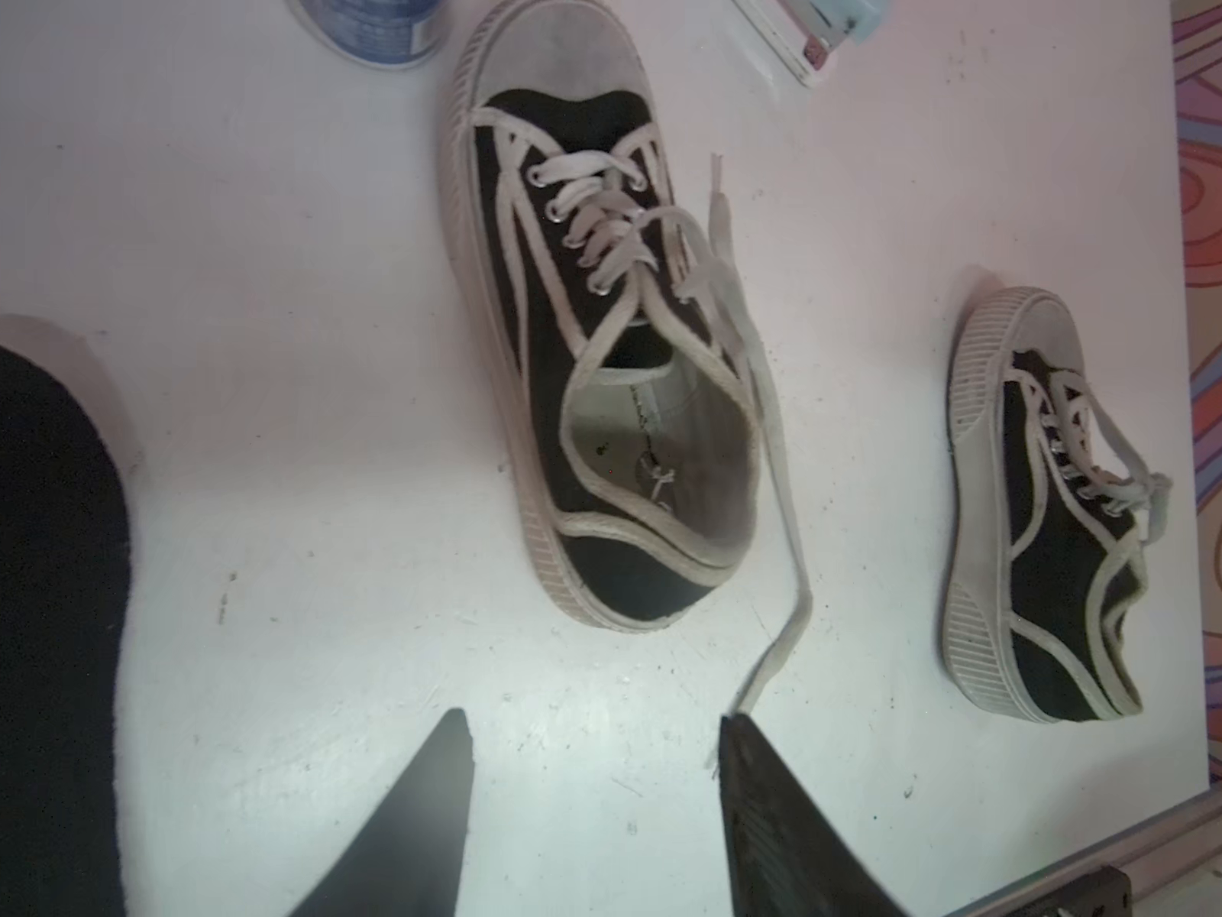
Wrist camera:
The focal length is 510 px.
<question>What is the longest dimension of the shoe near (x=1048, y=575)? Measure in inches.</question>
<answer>roughly 9.1 inches</answer>
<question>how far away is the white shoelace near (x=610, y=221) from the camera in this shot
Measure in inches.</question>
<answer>roughly 7.3 inches</answer>
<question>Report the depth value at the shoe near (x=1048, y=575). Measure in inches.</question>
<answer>roughly 10.7 inches</answer>
